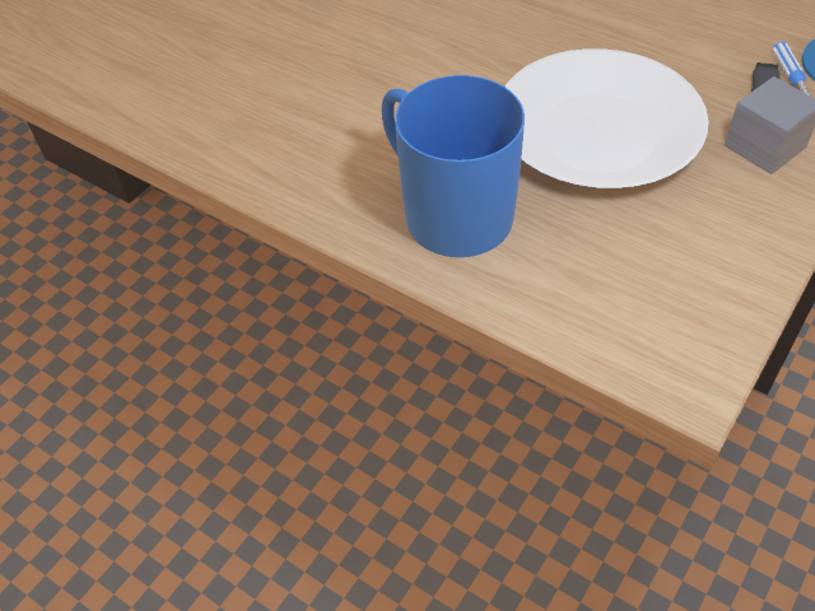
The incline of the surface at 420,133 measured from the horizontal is 89°.
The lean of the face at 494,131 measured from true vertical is 1°.
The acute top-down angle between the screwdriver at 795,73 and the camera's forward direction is 2°.
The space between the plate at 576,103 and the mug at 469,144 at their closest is 1.9 cm.
